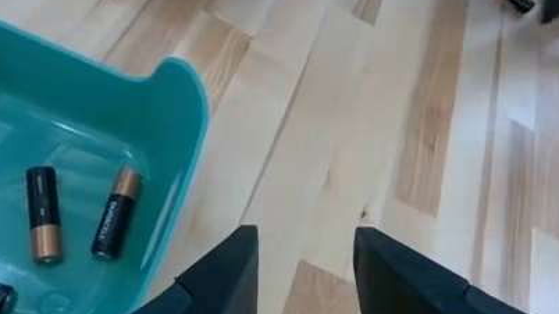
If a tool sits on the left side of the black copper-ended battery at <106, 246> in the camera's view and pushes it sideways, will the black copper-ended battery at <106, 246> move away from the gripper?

no

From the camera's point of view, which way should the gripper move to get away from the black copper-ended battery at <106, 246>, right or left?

right

